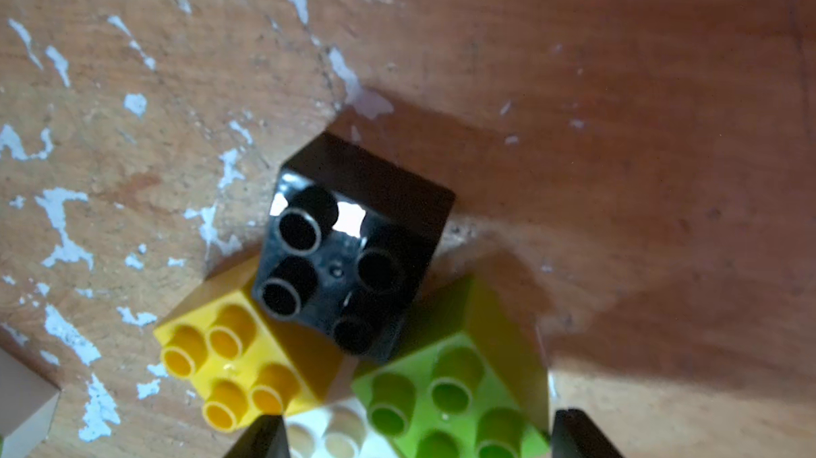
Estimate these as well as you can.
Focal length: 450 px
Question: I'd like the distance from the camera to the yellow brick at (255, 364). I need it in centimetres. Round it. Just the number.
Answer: 10

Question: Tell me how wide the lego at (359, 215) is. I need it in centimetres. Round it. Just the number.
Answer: 3

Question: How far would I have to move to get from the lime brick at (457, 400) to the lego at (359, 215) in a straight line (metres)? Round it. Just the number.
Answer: 0.04

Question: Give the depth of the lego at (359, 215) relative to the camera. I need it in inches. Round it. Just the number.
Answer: 3

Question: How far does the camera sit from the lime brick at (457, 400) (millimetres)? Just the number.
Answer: 94

